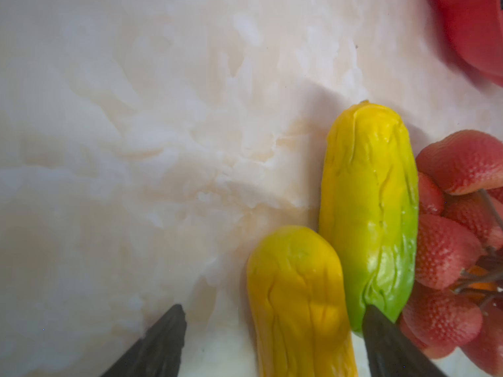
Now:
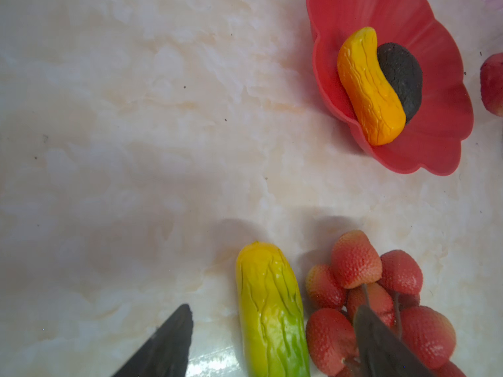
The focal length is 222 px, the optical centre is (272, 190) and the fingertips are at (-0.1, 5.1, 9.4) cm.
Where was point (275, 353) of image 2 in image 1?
[388, 247]
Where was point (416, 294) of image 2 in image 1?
out of view
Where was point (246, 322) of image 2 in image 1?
[354, 201]
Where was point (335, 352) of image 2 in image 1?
[456, 259]
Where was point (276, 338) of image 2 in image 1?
[392, 228]
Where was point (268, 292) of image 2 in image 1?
[392, 164]
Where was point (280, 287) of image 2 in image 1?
[405, 162]
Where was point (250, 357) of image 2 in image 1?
[353, 248]
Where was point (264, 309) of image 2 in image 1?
[384, 185]
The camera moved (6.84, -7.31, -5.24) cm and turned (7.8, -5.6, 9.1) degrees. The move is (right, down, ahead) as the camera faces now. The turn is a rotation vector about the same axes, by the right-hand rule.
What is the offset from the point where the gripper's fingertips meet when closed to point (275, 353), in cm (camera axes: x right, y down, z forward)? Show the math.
Same point in image 1: (388, 247)
Lens distortion: small
Corrected for the turn = (388, 247) rotated by (-7.8, 5.6, -9.1) degrees = (434, 262)
Shift in x = 434 - 275 = 159 px
Pixels from centre = 434 - 272 = 162 px
Depth = (focal length · move right - pixels from centre · move ahead) / shift = (222 · 6.84 - 162 · (-5.24)) / 159 = (1518.48 - (-848.88)) / 159 = 2367.36 / 159 = 14.9 cm
Right of the camera ≈ 0.2 cm
Down from the camera ≈ 10.3 cm
From the fingertips = (right, down, depth) - fingertips = (0.2, 10.3, 14.9) - (-0.1, 5.1, 9.4) = (0.3, 5.2, 5.5) cm
Between the fingers? no
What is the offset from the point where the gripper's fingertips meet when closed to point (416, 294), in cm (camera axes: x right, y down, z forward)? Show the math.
Same point in image 1: out of view, so can't triangulate
Estimated depth ≈ 17.9 cm
Right of the camera ≈ 11.7 cm
Down from the camera ≈ 7.9 cm
From the fingertips = (right, down, depth) - fingertips = (11.7, 7.9, 17.9) - (-0.1, 5.1, 9.4) = (11.8, 2.8, 8.5) cm
Between the fingers? no
